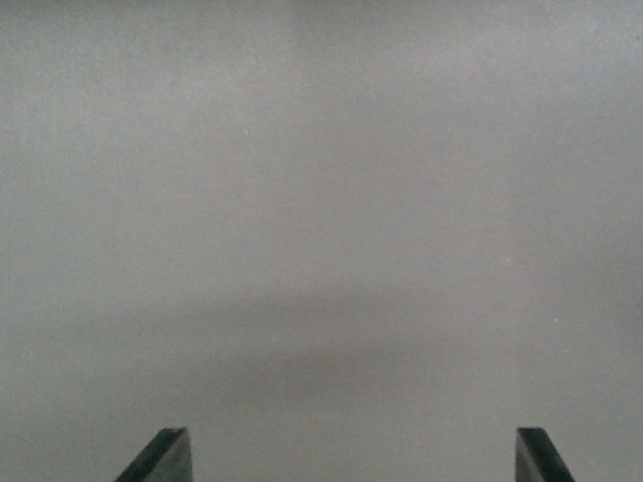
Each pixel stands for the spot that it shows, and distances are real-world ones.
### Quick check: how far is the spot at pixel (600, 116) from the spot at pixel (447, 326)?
My estimate is 27.1 cm.

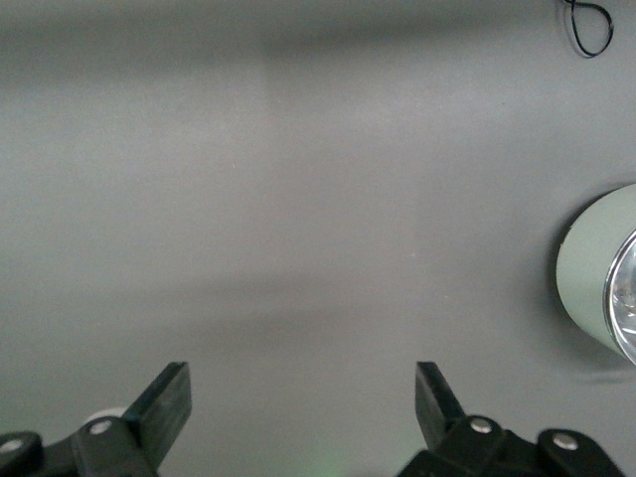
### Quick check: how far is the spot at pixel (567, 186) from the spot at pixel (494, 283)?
My estimate is 17.8 cm.

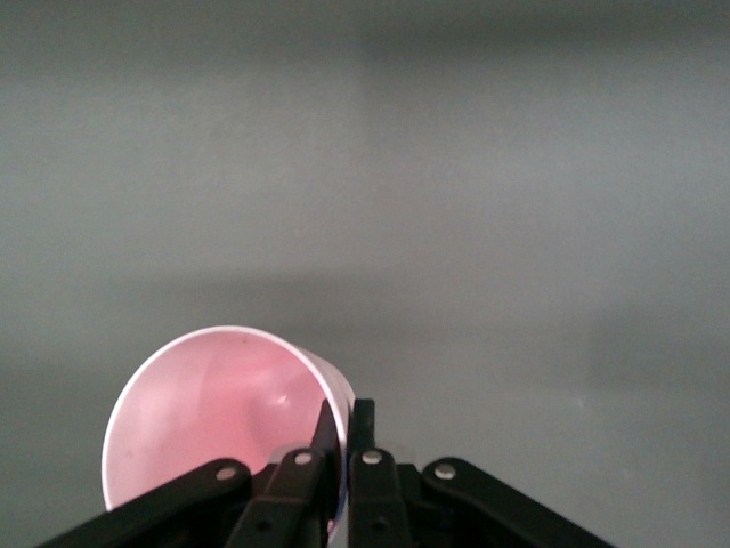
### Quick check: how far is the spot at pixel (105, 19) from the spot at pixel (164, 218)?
My estimate is 18.4 cm.

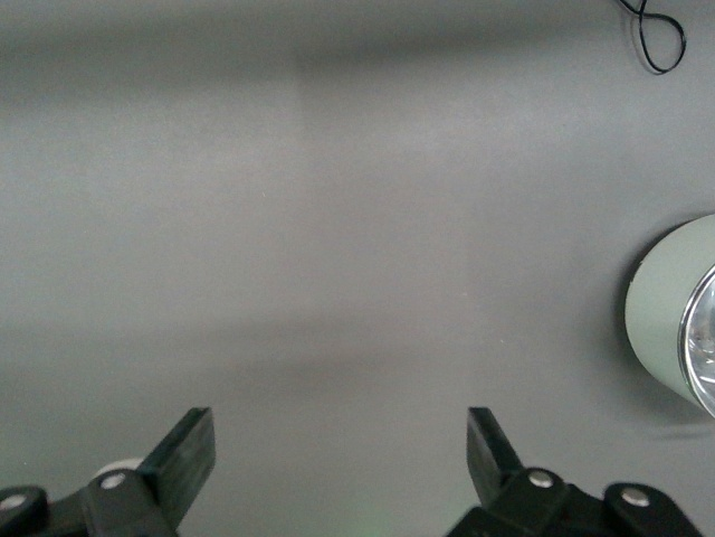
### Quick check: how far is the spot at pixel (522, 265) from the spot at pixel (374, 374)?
My estimate is 25.8 cm.

